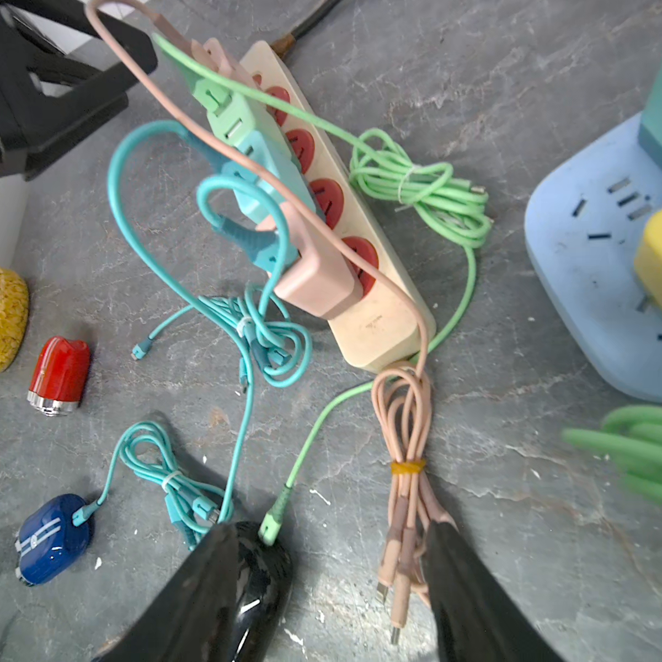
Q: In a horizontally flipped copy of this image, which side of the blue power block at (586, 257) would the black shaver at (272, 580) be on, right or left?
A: Right.
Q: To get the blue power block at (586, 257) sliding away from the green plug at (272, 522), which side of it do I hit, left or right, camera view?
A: Left.
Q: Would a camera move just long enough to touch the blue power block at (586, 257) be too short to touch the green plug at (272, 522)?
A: Yes.
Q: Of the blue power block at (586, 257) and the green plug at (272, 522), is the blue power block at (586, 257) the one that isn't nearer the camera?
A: No.
